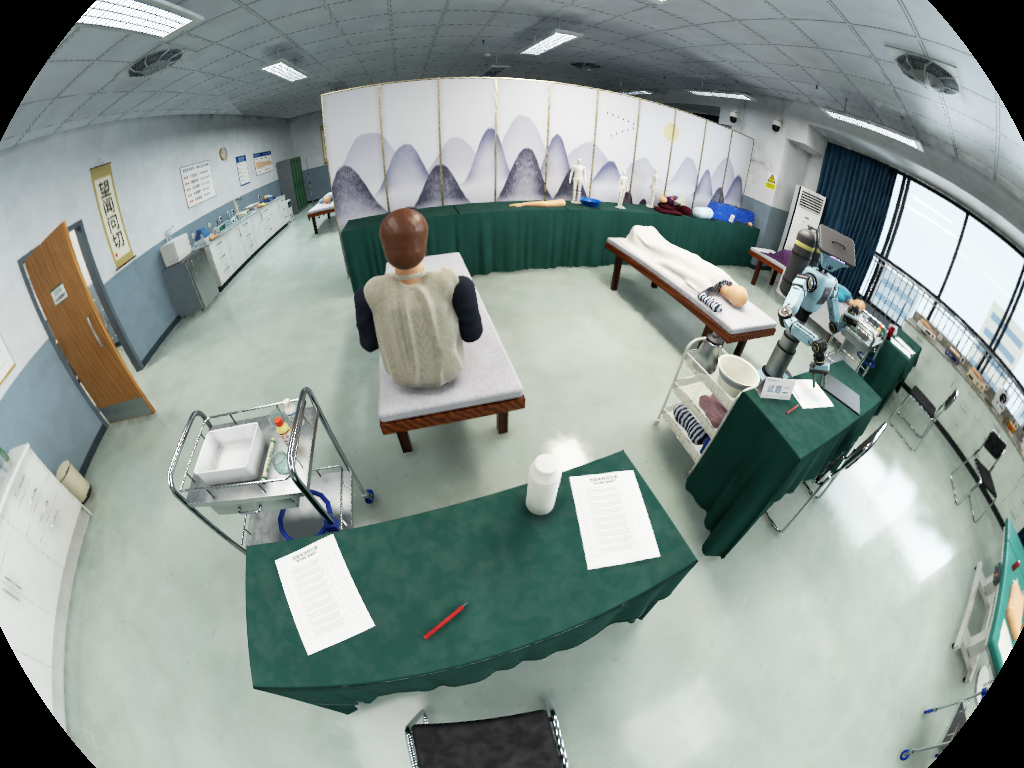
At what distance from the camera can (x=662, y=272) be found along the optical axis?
278.5 cm

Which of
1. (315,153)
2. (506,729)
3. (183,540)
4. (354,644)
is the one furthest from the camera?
(315,153)

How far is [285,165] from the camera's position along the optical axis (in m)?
6.921

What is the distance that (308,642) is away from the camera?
0.570 m

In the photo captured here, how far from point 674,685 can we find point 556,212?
4.208 meters

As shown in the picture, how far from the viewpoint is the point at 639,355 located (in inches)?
108.45

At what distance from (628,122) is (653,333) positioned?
9.971 ft

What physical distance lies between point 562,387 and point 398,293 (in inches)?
58.70

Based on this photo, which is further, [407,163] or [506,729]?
[407,163]

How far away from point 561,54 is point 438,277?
6008 millimetres

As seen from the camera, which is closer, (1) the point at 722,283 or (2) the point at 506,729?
(2) the point at 506,729

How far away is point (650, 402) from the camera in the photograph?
2.332 meters

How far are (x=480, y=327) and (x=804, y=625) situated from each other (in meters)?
2.378

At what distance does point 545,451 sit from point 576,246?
9.525ft

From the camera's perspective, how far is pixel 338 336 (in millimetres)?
2909

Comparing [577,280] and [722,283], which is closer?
[722,283]

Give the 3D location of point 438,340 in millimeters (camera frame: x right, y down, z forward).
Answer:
(-302, -179, 1376)

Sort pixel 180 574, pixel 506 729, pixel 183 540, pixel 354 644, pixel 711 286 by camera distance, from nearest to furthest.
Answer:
pixel 354 644 → pixel 506 729 → pixel 180 574 → pixel 183 540 → pixel 711 286

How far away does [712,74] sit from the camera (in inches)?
124.99

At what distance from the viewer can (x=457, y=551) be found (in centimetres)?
81.2

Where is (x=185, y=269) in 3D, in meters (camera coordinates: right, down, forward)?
(-4.598, -1.612, 3.037)

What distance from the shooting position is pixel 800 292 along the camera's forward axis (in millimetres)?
1401

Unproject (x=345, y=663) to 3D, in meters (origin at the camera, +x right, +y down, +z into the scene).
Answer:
(-0.396, 0.665, 0.550)
